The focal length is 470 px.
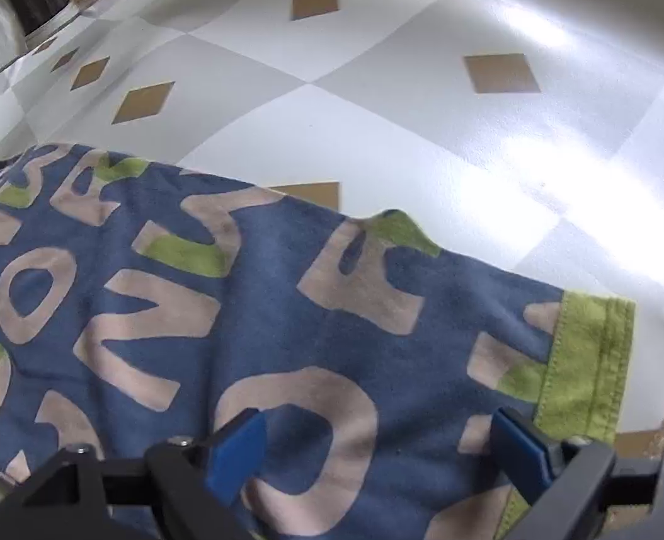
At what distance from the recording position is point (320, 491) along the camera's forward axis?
0.151 m

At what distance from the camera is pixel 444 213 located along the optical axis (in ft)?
0.697

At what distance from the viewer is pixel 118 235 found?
241mm

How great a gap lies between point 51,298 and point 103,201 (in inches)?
2.66

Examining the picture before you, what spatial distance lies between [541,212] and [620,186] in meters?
0.053

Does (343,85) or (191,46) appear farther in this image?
(191,46)

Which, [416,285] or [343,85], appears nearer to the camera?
[416,285]

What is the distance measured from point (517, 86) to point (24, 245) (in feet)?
1.080

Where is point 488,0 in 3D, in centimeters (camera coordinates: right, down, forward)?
(11.9, -22.0, 31.8)

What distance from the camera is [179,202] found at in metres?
0.244

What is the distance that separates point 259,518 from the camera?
0.488 feet

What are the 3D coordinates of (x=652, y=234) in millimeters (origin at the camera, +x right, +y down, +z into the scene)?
(154, -21, 189)

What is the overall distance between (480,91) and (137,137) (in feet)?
0.737

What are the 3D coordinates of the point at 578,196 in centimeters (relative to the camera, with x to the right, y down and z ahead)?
(12.1, -3.8, 20.8)

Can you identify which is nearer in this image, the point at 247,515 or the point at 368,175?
the point at 247,515

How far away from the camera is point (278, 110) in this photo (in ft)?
0.924

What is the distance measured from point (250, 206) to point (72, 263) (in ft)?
0.365

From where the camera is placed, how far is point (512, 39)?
28.9 cm

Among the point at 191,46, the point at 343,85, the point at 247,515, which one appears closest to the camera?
the point at 247,515

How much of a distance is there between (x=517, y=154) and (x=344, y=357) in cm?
14.3

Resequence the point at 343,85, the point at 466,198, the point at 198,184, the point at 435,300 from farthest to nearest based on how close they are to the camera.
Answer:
the point at 343,85 > the point at 198,184 > the point at 466,198 > the point at 435,300

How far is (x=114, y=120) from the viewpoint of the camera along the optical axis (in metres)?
0.312

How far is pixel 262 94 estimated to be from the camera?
296 mm
